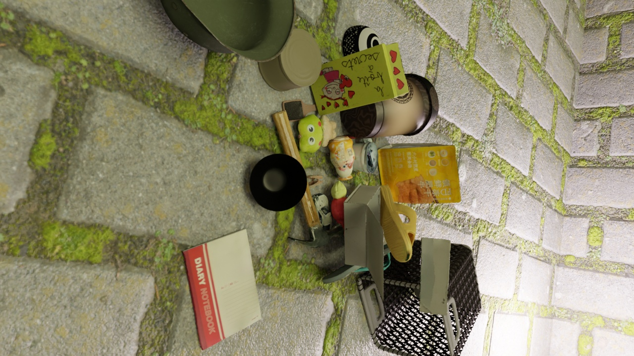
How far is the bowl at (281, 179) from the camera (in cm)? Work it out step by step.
Endpoints: (249, 183), (307, 183)
Real size ≈ 12.7 cm
Size in pixels = 307 - 249 = 58 px
Focal length ≈ 450 px
Depth = focal length · real size / size in pixels = 450 · 12.7 / 58 = 98.5 cm
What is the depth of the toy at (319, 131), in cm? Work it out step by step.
Endpoints: (313, 113), (313, 152)
Real size ≈ 9.4 cm
Size in pixels = 152 - 113 = 39 px
Depth = focal length · real size / size in pixels = 450 · 9.4 / 39 = 108.5 cm
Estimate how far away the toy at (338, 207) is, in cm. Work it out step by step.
Endpoints: (340, 180), (337, 222)
Real size ≈ 10.7 cm
Size in pixels = √((340 - 337)² + (222 - 180)²) = 42 px
Depth = focal length · real size / size in pixels = 450 · 10.7 / 42 = 114.6 cm
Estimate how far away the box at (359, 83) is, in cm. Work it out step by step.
Endpoints: (311, 89), (402, 66)
Real size ≈ 21.9 cm
Size in pixels = √((402 - 311)² + (89 - 66)²) = 94 px
Depth = focal length · real size / size in pixels = 450 · 21.9 / 94 = 104.8 cm
